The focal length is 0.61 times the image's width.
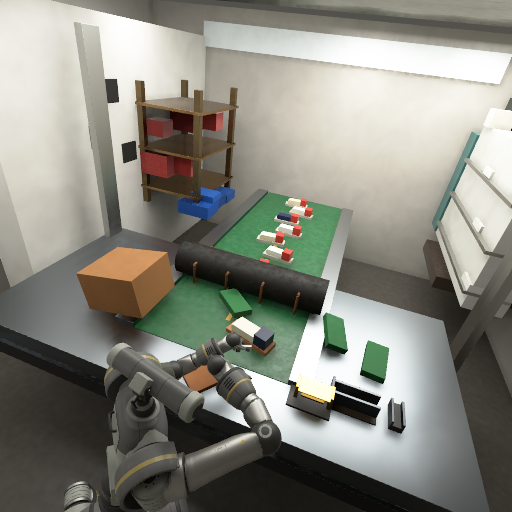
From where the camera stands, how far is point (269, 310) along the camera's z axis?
2194 millimetres

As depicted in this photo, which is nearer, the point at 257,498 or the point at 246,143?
the point at 257,498

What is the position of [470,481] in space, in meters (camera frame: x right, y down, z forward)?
(0.932, 0.980, 1.395)

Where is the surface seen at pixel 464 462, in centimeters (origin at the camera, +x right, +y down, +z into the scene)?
(95.0, 94.1, 146.3)

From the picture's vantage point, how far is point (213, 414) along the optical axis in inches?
60.36

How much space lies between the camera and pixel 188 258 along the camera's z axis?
7.607 ft

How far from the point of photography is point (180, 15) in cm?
380.2

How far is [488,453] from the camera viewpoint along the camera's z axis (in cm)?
232.9

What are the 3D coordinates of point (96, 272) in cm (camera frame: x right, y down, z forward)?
(-94.0, 9.7, 189.2)

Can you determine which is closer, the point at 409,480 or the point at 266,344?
the point at 409,480

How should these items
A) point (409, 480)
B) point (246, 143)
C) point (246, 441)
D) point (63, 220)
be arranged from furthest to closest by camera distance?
point (246, 143)
point (63, 220)
point (409, 480)
point (246, 441)

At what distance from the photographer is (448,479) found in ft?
4.567

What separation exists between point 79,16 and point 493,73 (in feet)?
11.913

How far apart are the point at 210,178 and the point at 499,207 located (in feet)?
9.182

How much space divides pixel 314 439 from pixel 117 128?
2851mm

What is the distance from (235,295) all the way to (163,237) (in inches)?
87.72

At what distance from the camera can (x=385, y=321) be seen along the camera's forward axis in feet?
7.369

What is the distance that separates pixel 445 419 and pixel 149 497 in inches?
59.03

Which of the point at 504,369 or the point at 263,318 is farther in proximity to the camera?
the point at 504,369

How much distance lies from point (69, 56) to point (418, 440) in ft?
10.410

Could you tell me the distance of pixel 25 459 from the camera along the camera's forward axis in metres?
1.959

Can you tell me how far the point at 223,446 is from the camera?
92.5 cm

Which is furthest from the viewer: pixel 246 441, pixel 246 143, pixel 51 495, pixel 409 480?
pixel 246 143
